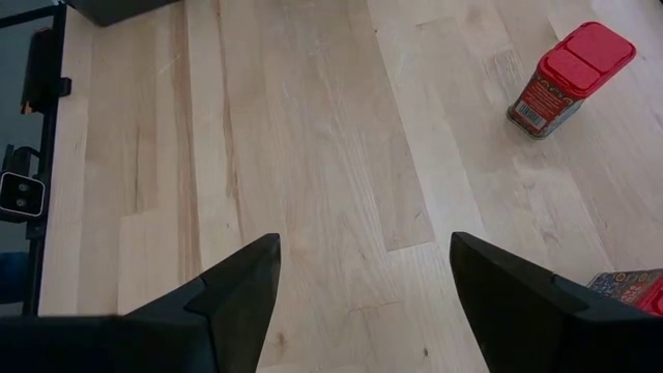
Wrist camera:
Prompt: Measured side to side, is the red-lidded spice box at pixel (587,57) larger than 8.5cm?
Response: no

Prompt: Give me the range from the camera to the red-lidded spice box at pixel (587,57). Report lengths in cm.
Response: 26.3cm

